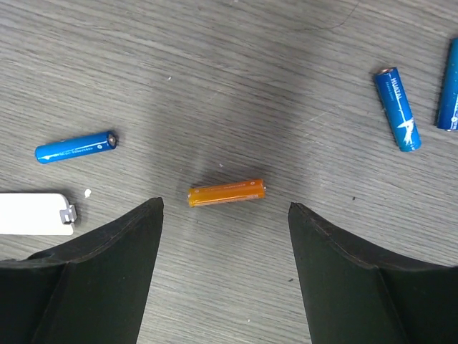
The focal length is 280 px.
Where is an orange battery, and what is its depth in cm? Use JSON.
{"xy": [250, 189], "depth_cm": 15.2}
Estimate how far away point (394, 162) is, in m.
0.151
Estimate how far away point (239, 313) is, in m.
0.187
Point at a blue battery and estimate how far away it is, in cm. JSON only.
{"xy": [388, 84], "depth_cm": 13.1}
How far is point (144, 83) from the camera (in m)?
0.144
